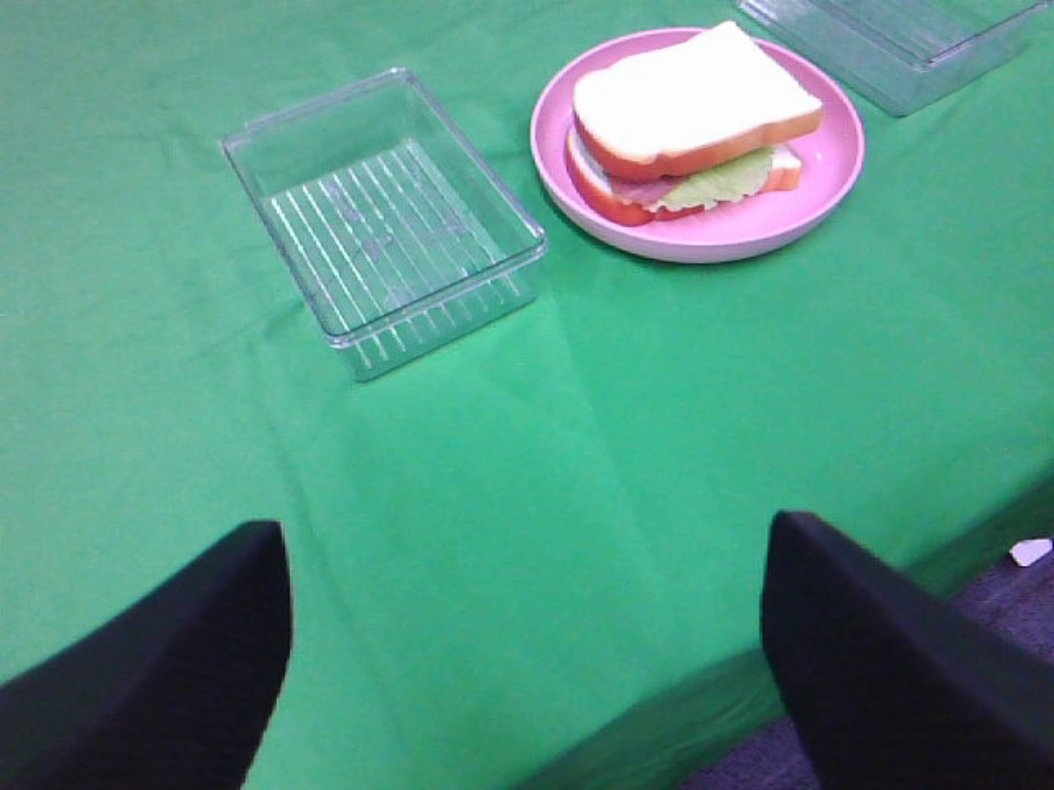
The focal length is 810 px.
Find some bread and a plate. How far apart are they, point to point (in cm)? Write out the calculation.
Bread: at (671, 111), depth ≈ 49.8 cm
Plate: at (733, 231), depth ≈ 50.7 cm
Gap across the image ≈ 8.3 cm
Depth gap = 50.7 - 49.8 = 0.9 cm
Straight-line distance = √(gap across the image² + depth gap²) = √(8.3² + 0.9²) = 8.3 cm
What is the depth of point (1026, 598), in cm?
102.3
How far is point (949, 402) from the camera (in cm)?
43.6
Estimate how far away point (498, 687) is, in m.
0.36
